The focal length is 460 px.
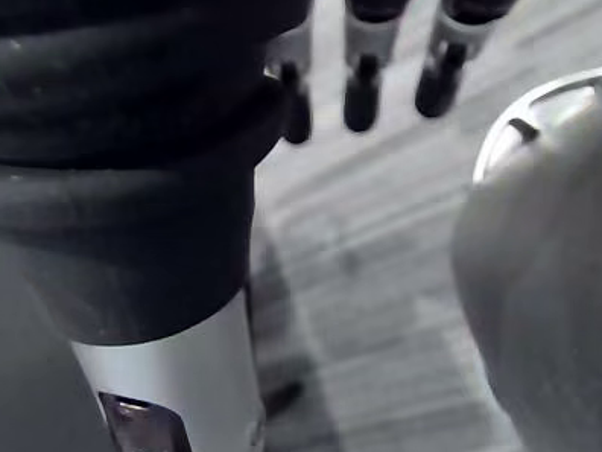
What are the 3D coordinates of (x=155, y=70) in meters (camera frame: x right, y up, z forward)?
(-0.015, 0.016, 0.047)

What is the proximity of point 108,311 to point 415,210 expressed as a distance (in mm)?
560

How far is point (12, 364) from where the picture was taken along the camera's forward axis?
1.138ft

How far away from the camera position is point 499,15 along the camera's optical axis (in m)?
0.13

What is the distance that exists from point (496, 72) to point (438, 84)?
0.41 m

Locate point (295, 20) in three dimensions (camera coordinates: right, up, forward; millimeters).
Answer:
(-1, 28, 62)

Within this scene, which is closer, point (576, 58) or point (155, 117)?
point (155, 117)

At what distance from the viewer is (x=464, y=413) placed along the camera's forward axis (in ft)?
1.90

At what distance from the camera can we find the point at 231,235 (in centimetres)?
6.4

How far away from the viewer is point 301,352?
2.222ft

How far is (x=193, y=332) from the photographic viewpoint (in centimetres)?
6.2

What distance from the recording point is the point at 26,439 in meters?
0.34

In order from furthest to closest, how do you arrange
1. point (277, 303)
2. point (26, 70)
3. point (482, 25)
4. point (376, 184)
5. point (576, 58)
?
point (277, 303), point (376, 184), point (576, 58), point (482, 25), point (26, 70)

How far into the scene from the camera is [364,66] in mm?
159

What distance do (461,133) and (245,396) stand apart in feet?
1.78

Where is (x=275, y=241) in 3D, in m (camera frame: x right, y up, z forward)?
(-0.036, -0.020, 0.687)

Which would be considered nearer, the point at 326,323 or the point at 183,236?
the point at 183,236

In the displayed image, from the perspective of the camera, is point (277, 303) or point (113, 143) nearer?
point (113, 143)

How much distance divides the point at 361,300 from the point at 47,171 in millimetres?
601

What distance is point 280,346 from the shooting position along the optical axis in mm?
692

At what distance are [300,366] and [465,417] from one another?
0.23 m

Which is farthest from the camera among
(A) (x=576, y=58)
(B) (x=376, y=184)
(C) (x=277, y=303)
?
(C) (x=277, y=303)

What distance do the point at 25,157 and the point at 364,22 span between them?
99mm
